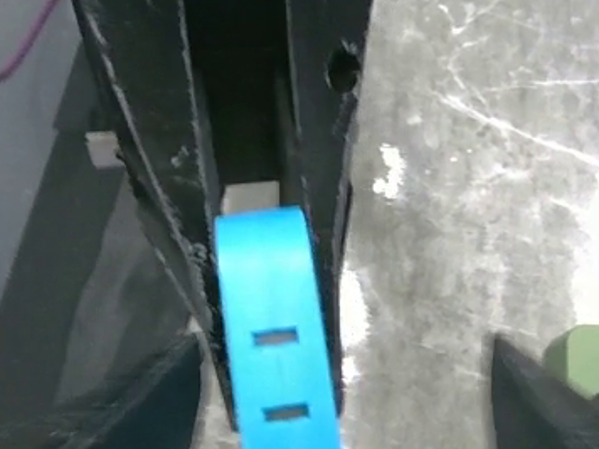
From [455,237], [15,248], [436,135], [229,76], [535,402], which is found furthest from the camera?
[15,248]

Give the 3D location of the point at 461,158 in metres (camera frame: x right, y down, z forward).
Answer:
(0.092, -0.037, 0.371)

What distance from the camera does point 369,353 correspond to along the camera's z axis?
1.135 ft

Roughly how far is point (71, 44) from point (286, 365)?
0.41 metres

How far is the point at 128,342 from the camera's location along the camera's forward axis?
1.246 feet

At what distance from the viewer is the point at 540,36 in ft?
1.26

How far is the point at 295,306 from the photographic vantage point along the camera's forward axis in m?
0.11

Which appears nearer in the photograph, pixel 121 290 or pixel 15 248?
pixel 121 290

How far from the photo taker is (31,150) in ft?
1.46

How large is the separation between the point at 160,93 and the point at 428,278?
0.789 feet

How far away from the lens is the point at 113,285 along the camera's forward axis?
1.294 ft

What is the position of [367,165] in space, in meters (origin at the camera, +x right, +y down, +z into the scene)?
(0.040, -0.034, 0.385)

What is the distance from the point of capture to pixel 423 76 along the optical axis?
1.301ft

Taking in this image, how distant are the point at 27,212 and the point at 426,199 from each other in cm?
24.6

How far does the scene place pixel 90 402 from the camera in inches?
4.05

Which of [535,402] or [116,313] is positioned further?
[116,313]

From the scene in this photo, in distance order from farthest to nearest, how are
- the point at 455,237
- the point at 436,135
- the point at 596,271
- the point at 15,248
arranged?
the point at 15,248 > the point at 436,135 > the point at 455,237 > the point at 596,271

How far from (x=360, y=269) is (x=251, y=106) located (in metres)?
0.22

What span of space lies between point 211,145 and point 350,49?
37 mm

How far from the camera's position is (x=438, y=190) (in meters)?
0.37

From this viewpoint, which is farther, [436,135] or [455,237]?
[436,135]

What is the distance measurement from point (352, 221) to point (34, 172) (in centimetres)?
20.9

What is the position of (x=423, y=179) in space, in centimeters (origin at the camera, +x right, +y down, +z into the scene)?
(7.1, -2.5, 37.3)
